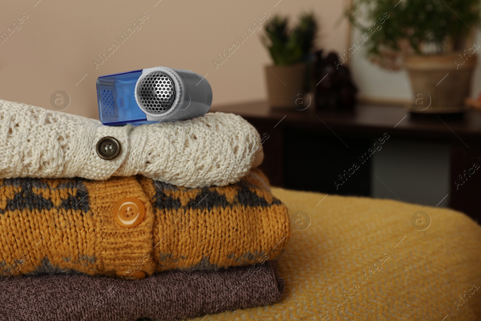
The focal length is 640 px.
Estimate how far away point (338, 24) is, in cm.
136.3
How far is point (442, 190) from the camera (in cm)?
126.3
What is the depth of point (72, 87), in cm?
89.2
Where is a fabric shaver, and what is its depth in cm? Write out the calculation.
Pixel: (152, 96)
Edge pixels: (97, 98), (211, 93)
Span in pixels = sqrt((211 - 97)^2 + (98 - 93)^2) = 114 px
Real span: about 11.6 cm
Depth = focal length * real span / span in pixels = 640 * 11.6 / 114 = 65.1 cm
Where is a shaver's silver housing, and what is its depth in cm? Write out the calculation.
Pixel: (181, 90)
Edge pixels: (134, 92), (211, 97)
Span in pixels = sqrt((211 - 134)^2 + (97 - 92)^2) = 77 px
Real span: about 7.8 cm
Depth = focal length * real span / span in pixels = 640 * 7.8 / 77 = 64.8 cm
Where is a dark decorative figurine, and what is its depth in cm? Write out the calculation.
Pixel: (333, 84)
Edge pixels: (321, 50), (341, 109)
Span in pixels = sqrt((341 - 321)^2 + (109 - 50)^2) = 62 px
Real span: about 13.0 cm
Depth = focal length * real span / span in pixels = 640 * 13.0 / 62 = 134.2 cm
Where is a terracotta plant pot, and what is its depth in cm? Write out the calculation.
Pixel: (439, 81)
Edge pixels: (413, 92), (475, 64)
Span in pixels = sqrt((475 - 413)^2 + (92 - 64)^2) = 68 px
Real span: about 12.2 cm
Depth = focal length * real span / span in pixels = 640 * 12.2 / 68 = 114.8 cm
